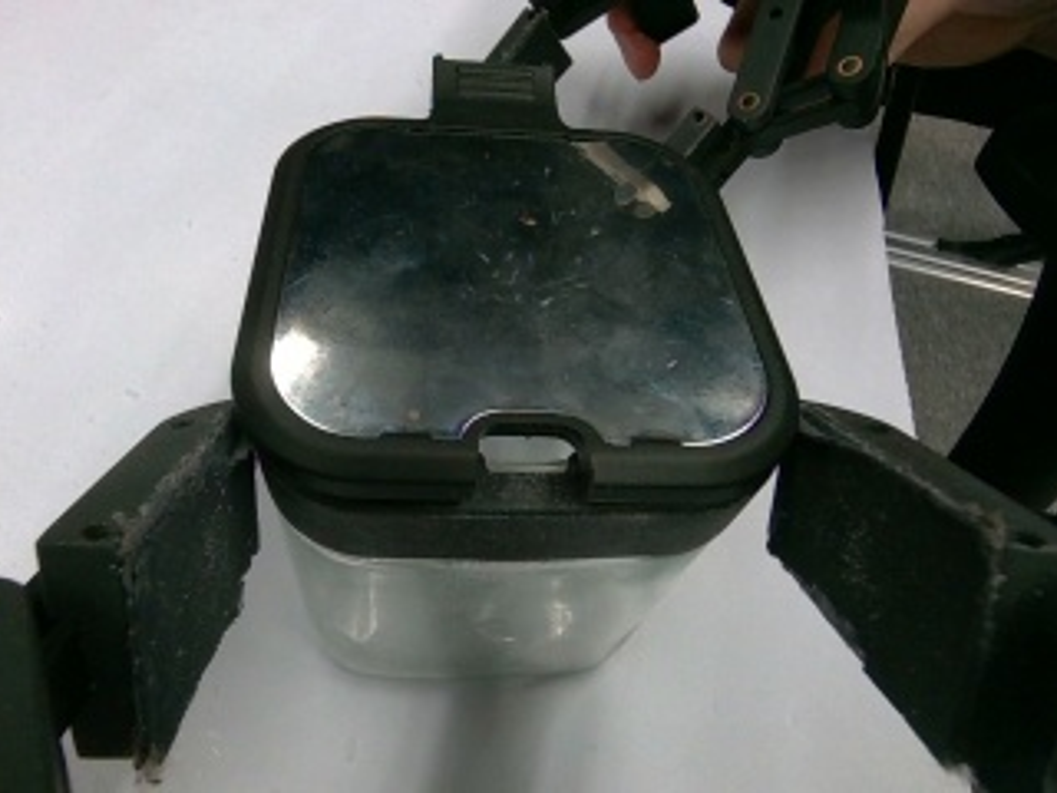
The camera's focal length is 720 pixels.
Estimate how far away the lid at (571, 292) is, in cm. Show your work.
Real size ≈ 6.3 cm
Opposite edges: (253, 288), (755, 295)
Size in pixels = √((755 - 253)² + (295 - 288)²) = 502 px
Depth = focal length × real size / size in pixels = 720 × 6.3 / 502 = 9.0 cm
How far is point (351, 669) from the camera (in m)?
0.152
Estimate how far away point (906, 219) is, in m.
1.304
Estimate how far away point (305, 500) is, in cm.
8.0
